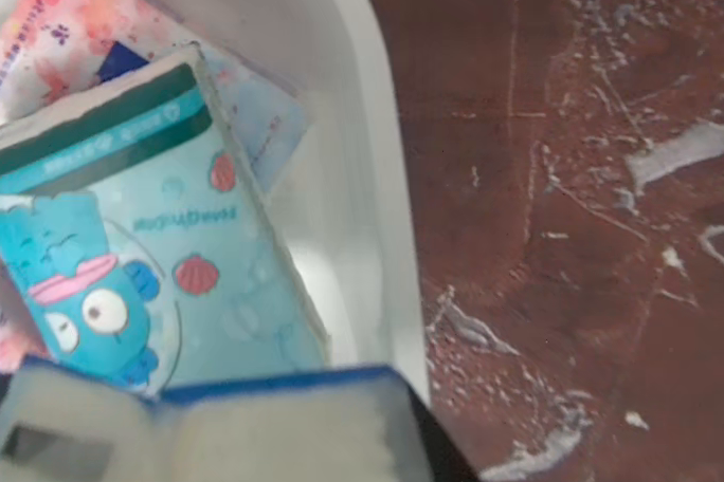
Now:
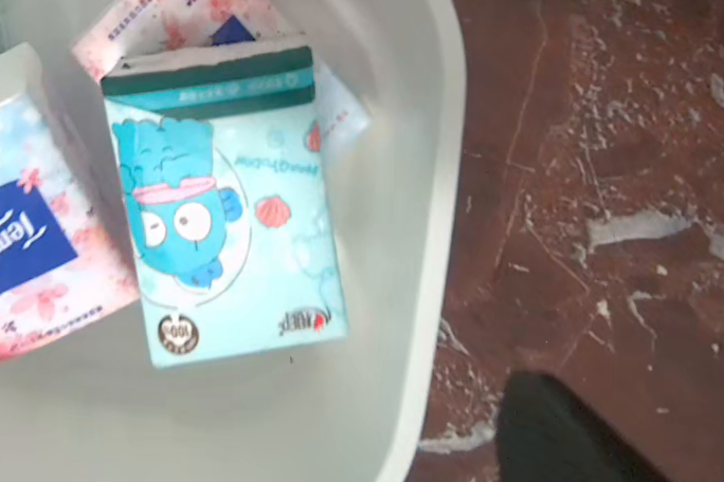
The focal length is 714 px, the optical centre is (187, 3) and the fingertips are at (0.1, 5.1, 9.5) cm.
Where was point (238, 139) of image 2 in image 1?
[128, 201]
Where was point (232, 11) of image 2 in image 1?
[113, 36]
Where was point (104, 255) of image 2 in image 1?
[30, 365]
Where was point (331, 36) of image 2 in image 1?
[246, 29]
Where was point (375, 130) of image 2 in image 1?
[320, 127]
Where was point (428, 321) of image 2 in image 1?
[411, 350]
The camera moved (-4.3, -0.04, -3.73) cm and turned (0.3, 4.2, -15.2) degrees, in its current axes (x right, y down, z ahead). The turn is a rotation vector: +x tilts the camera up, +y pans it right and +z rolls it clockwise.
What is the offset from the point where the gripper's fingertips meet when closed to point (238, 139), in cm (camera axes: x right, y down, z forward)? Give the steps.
In image 1: (128, 201)
Lens distortion: small
Corrected for the turn = (128, 201) rotated by (-0.3, -4.2, 15.2) degrees = (24, 178)
Disparity in x = 24 - 238 = -214 px
Pixels from centre = 24 - 187 = -163 px
Depth = (focal length · move right - pixels from centre · move ahead) / disparity = (714 · (-4.3) - (-163) · (-3.73)) / (-214) = (-3070.2 - 607.99) / (-214) = -3678.19 / (-214) = 17.2 cm
Right of the camera ≈ 1.2 cm
Down from the camera ≈ 3.0 cm
From the fingertips = (right, down, depth) - fingertips = (1.2, 3.0, 17.2) - (0.1, 5.1, 9.5) = (1.1, -2.1, 7.7) cm
Between the fingers? no
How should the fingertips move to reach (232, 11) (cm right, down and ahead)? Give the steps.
In image 1: (113, 36)
Lens distortion: small
Corrected for the turn = (113, 36) rotated by (-0.3, -4.2, 15.2) degrees = (54, 12)
Disparity in x = 54 - 232 = -178 px
Pixels from centre = 54 - 187 = -133 px
Depth = (focal length · move right - pixels from centre · move ahead) / disparity = (714 · (-4.3) - (-133) · (-3.73)) / (-178) = (-3070.2 - 496.09) / (-178) = -3566.29 / (-178) = 20.0 cm
Right of the camera = (x - centre x) · depth / focal length = (232 - 187) · 20.0 / 714 = 1.3 cm
Down from the camera = (y - centre y) · depth / focal length = (11 - 3) · 20.0 / 714 = 0.2 cm
From the fingertips = (right, down, depth) - fingertips = (1.3, 0.2, 20.0) - (0.1, 5.1, 9.5) = (1.2, -4.9, 10.5) cm
Between the fingers? no
